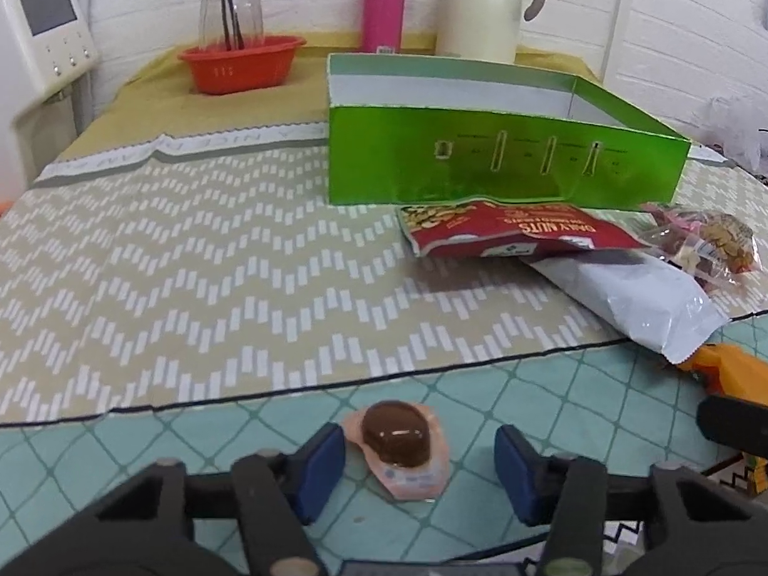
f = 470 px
Input: From what you can see, is the small round brown sweet at (393, 429) too wide to fit between fingers opened to 3.5 cm?
1: Yes
2: No
Output: 2
Input: If we moved the white packet at (643, 296) instead of the camera, which way sideways would it need to go to be horizontally centred in the photo?
1: right
2: left
Output: 2
Input: To get to the green box at (420, 129), what vertical direction in the photo does the cream thermos jug at (480, 5) need to move in?
1: up
2: down
Output: 2
